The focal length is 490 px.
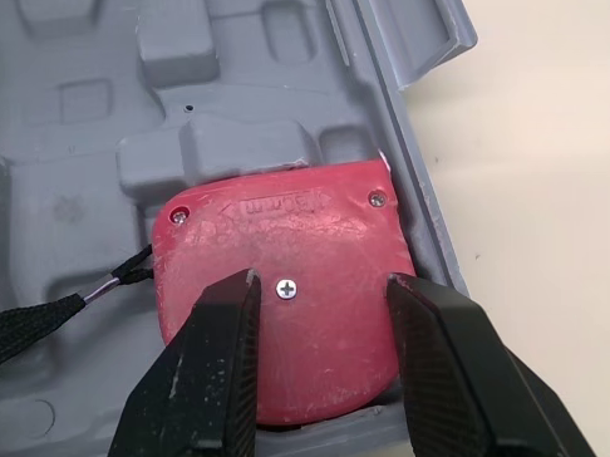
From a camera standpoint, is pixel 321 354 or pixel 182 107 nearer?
pixel 321 354

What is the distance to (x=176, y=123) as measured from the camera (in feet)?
0.432

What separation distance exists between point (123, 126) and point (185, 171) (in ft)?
0.097

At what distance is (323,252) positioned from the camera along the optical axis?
107 millimetres

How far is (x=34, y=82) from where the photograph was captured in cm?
13.8

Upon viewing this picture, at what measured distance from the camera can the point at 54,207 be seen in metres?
0.120

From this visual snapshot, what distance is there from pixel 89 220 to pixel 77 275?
1.4cm

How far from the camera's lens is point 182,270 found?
104mm

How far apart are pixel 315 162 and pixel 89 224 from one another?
0.191 ft

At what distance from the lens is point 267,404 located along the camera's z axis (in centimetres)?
9.4

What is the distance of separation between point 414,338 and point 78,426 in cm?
7.6

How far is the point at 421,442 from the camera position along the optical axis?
0.081 metres

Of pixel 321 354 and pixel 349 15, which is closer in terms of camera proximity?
pixel 321 354

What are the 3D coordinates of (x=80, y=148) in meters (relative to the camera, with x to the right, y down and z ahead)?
(-0.061, -0.022, 0.131)

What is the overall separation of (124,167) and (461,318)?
87mm

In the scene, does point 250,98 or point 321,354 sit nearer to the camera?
point 321,354

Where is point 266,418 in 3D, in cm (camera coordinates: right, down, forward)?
(-0.7, 3.7, 9.3)

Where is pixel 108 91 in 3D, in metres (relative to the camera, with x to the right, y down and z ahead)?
(-0.056, -0.039, 0.139)

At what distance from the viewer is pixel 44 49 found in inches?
5.59

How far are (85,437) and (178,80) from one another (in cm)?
9.3

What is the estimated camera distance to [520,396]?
0.205 ft
